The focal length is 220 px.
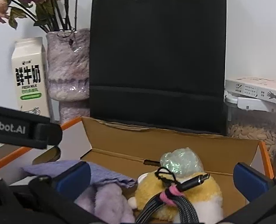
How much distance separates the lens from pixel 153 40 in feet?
1.134

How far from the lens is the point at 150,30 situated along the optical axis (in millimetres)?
344

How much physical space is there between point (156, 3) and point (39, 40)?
0.280 meters

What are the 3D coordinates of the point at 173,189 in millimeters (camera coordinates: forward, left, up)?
(193, -32, -72)

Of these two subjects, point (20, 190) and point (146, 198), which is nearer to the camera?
point (20, 190)

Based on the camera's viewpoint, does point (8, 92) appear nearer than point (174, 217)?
No

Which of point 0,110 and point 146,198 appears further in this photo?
point 146,198

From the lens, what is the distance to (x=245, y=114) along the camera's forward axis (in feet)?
1.096

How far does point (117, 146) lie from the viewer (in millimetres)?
397

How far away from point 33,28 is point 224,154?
24.49 inches

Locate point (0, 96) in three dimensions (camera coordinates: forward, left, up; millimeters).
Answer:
(750, 554, 59)

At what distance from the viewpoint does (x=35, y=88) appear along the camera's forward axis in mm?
440

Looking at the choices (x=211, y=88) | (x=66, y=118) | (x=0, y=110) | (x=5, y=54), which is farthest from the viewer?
(x=5, y=54)

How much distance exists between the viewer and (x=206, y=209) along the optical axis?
194 millimetres

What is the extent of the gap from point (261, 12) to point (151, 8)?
223mm

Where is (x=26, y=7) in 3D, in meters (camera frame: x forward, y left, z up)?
(0.432, 0.274, 0.247)

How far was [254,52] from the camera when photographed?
15.04 inches

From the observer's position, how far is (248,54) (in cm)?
38.8

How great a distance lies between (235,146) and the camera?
30.6 cm

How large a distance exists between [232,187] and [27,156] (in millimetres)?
309

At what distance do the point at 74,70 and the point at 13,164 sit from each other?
22.5 cm

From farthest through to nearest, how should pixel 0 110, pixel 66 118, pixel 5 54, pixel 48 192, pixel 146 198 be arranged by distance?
pixel 5 54, pixel 66 118, pixel 146 198, pixel 0 110, pixel 48 192

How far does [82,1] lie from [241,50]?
40.0 centimetres
